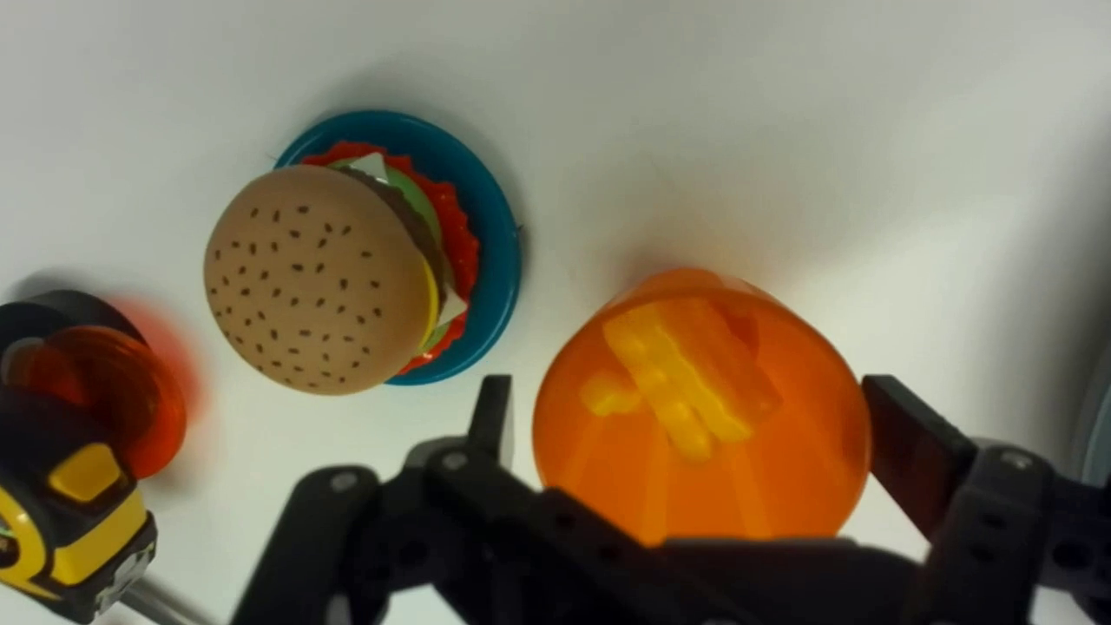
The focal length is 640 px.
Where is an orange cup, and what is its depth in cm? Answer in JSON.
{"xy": [704, 426], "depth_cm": 18.6}
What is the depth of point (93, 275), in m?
0.258
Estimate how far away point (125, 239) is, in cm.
24.9
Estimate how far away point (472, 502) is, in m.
0.102
